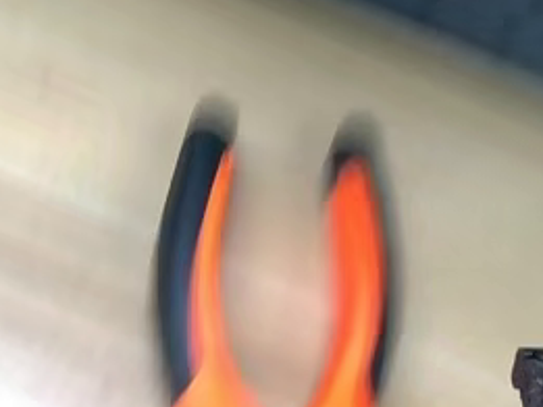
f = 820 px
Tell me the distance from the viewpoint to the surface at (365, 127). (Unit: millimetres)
Roughly 251 millimetres.

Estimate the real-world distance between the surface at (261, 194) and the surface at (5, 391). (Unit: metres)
Around 0.087 metres, point to point.

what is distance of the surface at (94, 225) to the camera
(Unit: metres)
0.211 metres.

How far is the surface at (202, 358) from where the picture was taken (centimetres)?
That's 19.0 centimetres.

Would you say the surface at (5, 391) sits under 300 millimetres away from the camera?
yep

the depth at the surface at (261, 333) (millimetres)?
Somewhere near 206 millimetres.

